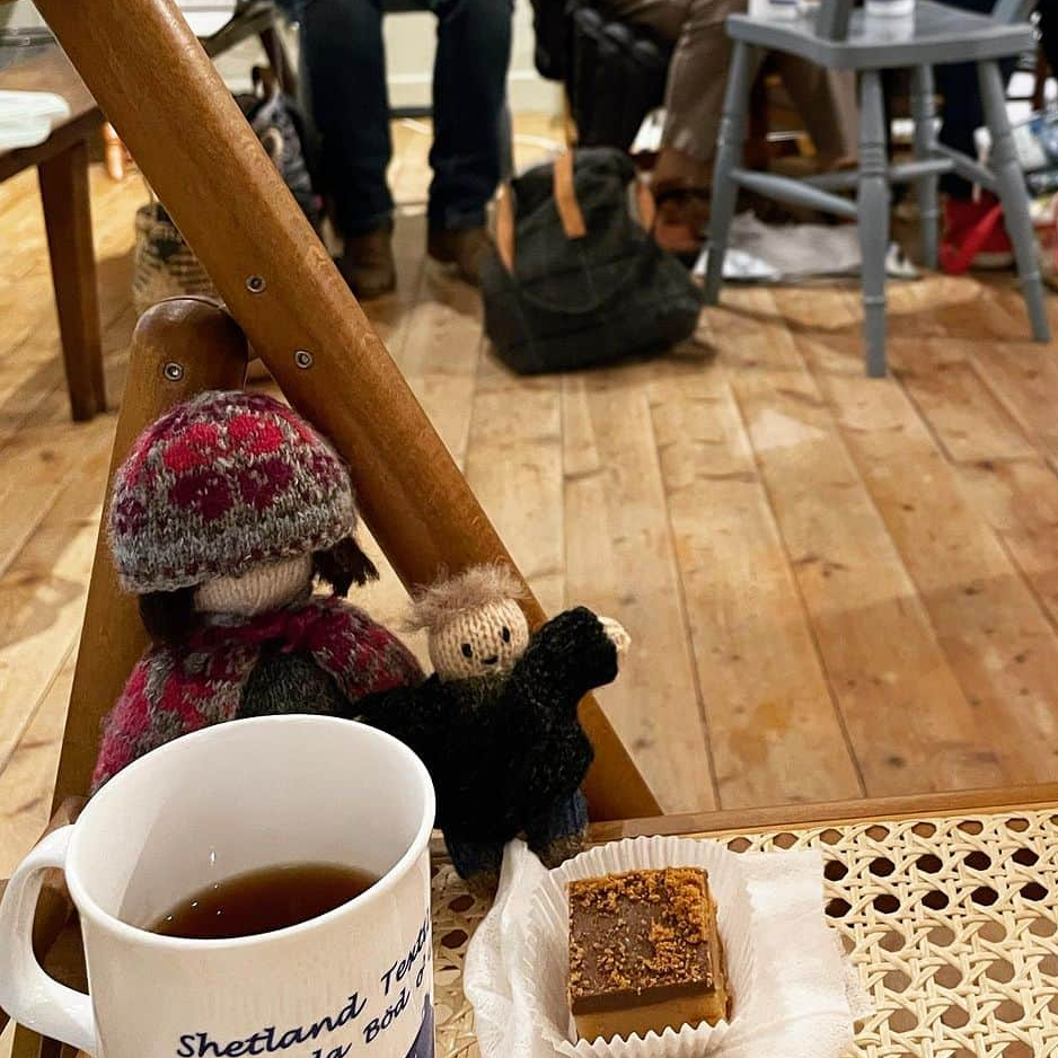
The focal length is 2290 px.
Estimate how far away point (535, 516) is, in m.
3.196
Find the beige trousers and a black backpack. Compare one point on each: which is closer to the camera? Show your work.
Beige trousers: at (702, 42), depth ≈ 457.9 cm
Black backpack: at (581, 271), depth ≈ 396.2 cm
Comparison: 396.2 < 457.9
Answer: black backpack
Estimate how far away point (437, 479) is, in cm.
150.5
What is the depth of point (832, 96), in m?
4.731
